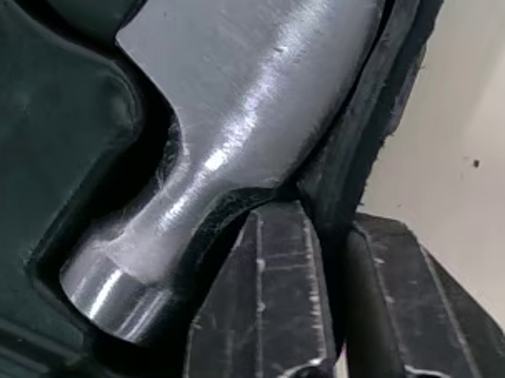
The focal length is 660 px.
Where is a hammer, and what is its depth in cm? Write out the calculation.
Location: (255, 50)
Endpoints: (145, 1), (325, 125)
Span in pixels = sqrt((325 - 145)**2 + (125 - 1)**2) = 219 px
Real span ~ 3.5 cm
Depth = focal length * real span / span in pixels = 660 * 3.5 / 219 = 10.5 cm
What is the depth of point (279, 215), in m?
0.102
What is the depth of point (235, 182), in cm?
10.8
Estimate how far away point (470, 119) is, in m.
0.126
